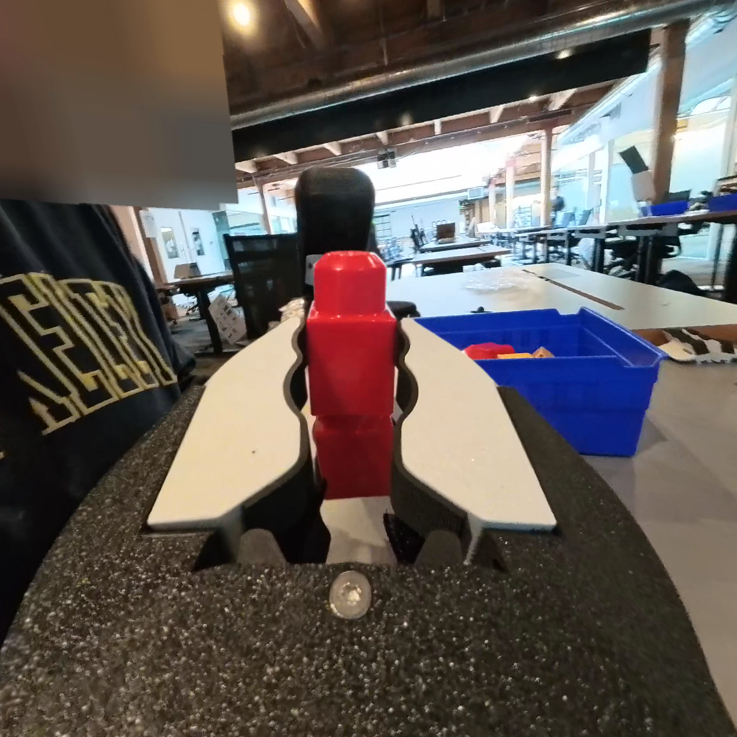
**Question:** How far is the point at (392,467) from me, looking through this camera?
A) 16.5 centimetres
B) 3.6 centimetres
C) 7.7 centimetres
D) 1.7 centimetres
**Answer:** C) 7.7 centimetres

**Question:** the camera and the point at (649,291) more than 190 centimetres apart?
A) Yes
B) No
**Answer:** B) No

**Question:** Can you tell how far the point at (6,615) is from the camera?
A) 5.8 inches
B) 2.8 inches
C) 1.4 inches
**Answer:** A) 5.8 inches

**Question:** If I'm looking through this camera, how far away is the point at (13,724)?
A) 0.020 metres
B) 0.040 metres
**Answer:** B) 0.040 metres

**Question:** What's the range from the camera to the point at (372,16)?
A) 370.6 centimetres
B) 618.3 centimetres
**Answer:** A) 370.6 centimetres

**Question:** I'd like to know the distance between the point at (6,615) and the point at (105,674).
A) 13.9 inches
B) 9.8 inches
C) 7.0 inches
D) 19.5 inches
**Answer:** C) 7.0 inches

